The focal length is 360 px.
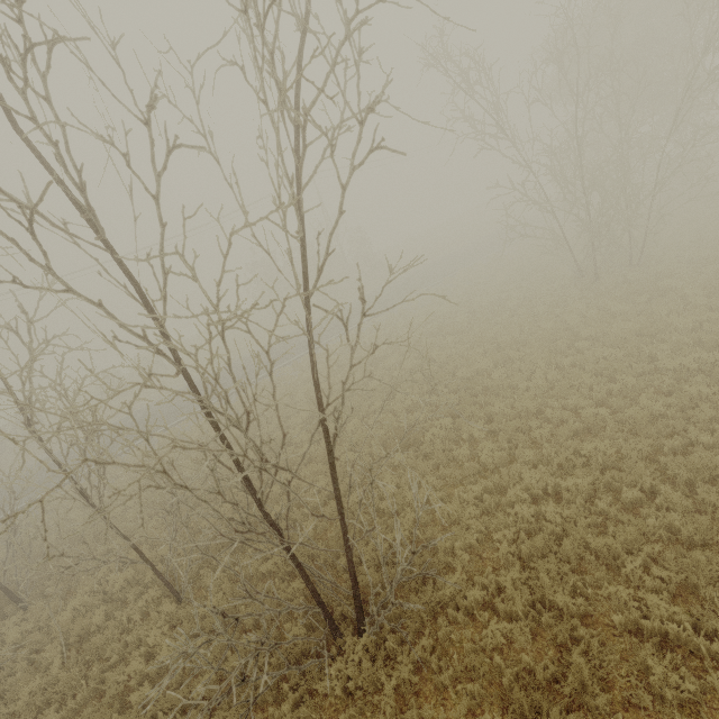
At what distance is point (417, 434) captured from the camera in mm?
11219

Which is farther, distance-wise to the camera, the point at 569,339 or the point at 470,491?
the point at 569,339

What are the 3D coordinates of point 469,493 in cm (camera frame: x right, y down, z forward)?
(264, 324, 867)

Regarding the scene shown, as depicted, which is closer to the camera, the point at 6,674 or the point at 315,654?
the point at 315,654

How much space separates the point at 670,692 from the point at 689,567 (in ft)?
6.20

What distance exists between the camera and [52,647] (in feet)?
29.5

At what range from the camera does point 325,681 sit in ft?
20.3

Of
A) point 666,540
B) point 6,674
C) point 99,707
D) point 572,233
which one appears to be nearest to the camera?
point 666,540

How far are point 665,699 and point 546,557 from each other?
2.20 m

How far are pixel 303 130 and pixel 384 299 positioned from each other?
79.7 ft

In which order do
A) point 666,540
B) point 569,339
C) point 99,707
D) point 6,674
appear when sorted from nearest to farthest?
point 666,540
point 99,707
point 6,674
point 569,339

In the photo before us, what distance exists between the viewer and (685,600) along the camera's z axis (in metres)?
5.72

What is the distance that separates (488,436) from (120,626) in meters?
10.9

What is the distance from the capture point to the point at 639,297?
46.2 ft

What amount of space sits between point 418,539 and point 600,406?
6469 mm

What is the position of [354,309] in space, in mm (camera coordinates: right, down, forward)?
(-413, -4081, 29344)

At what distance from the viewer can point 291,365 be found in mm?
21766

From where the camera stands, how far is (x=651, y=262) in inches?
665

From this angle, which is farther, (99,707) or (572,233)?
(572,233)

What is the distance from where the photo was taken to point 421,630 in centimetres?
670

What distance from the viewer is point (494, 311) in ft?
63.8

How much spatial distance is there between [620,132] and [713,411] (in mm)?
13669
